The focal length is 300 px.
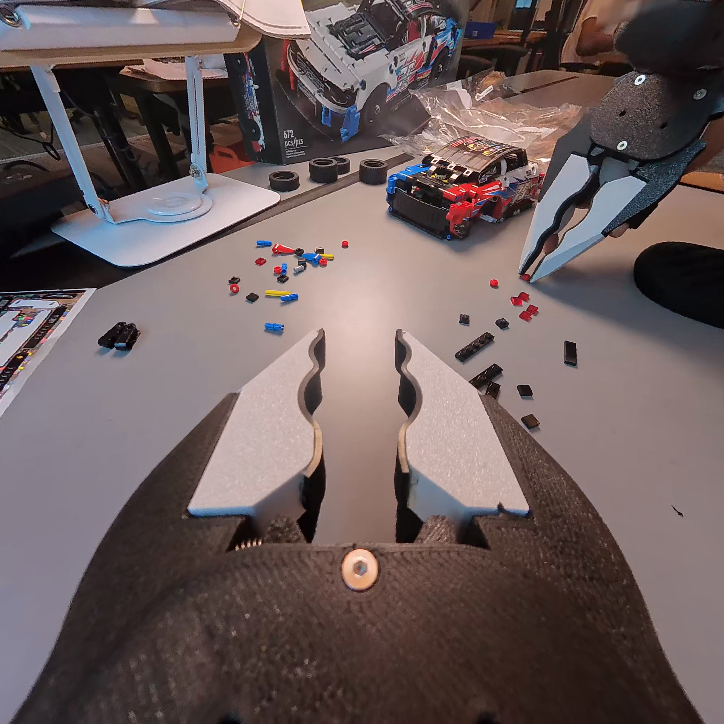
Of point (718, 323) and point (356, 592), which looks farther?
point (718, 323)

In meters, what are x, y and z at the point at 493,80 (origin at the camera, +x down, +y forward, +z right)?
(-0.539, 0.582, 0.252)

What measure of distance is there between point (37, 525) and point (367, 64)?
2.195 feet

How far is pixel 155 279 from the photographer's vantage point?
287mm

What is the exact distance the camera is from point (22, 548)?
0.144 metres

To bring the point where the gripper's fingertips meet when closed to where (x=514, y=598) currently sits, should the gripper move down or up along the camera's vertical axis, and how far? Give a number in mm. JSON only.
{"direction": "down", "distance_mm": 51}

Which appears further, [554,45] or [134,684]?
[554,45]

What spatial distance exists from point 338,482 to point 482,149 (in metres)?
0.405

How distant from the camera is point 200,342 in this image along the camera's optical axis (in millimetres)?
235

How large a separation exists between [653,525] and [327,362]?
0.686 ft

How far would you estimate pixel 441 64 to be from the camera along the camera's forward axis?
0.551 metres

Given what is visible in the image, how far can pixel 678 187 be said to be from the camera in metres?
0.495

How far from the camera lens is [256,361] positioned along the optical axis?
0.225m

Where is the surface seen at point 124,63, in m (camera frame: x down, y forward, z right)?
(-1.206, 1.227, -0.961)

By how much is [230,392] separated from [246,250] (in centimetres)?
19.0

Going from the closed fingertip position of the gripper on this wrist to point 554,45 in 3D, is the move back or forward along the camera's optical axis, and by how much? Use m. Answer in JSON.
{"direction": "forward", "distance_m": 1.989}

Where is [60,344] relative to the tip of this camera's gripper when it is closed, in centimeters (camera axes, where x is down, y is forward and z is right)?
(0.1, 7.6, -22.7)

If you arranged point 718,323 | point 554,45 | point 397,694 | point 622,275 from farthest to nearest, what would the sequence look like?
point 554,45 → point 622,275 → point 718,323 → point 397,694

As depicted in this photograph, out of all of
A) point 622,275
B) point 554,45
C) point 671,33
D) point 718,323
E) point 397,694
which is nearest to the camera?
point 397,694

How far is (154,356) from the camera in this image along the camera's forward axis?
0.738 feet

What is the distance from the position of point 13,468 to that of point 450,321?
30.0 cm

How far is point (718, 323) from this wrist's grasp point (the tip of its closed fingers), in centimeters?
33.0

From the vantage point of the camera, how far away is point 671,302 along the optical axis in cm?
27.7

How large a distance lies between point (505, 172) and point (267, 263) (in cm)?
30.8

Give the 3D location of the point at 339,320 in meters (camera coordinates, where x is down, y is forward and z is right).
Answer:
(-0.035, 0.259, -0.019)

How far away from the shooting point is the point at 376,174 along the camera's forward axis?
0.452 metres

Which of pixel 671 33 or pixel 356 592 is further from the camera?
pixel 671 33
